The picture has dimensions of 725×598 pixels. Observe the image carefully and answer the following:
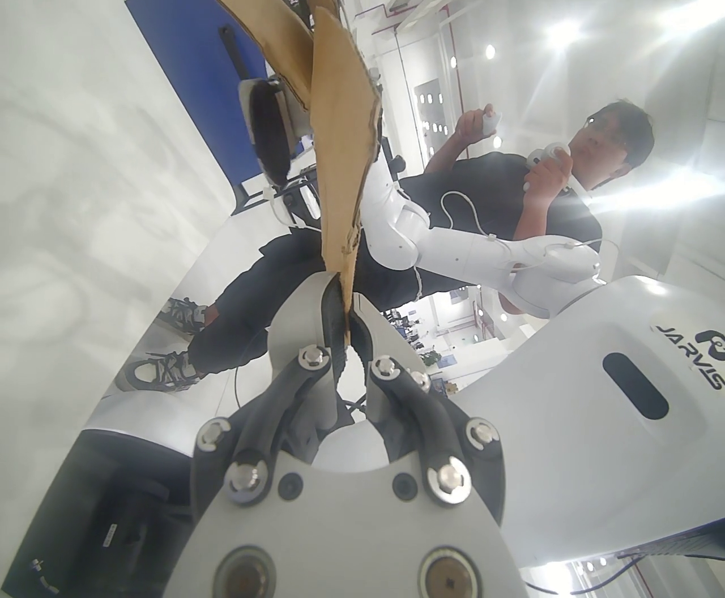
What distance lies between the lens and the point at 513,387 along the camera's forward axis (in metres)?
0.329

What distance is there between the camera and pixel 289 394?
0.262 ft

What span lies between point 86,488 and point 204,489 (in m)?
0.702

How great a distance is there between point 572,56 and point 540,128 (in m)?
1.145

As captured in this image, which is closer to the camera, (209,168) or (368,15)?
(209,168)

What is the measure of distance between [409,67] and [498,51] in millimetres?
1942

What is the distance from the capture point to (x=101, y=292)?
228mm

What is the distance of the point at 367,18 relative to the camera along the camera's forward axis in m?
5.397

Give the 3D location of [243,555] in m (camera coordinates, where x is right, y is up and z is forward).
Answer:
(-0.020, -0.047, 0.047)

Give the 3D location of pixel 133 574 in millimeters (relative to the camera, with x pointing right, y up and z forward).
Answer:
(-424, -535, 461)

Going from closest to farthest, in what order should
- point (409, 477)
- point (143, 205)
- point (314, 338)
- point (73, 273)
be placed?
point (409, 477), point (314, 338), point (73, 273), point (143, 205)

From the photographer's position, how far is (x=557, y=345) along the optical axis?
31.2 cm

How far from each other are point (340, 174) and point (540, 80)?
6.528m

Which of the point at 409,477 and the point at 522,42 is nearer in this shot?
the point at 409,477

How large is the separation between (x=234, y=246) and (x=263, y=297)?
1.309m

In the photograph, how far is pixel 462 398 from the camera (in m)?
0.380

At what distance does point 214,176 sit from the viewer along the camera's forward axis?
1.605 ft

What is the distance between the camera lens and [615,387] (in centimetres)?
24.9

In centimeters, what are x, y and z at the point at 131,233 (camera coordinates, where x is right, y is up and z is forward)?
(-23.6, 7.0, 27.8)

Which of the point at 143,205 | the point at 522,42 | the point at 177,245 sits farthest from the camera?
the point at 522,42

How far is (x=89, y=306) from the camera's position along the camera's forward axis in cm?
21.5

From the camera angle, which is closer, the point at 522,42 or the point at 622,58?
the point at 622,58

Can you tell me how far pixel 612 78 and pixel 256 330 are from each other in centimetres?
572.3
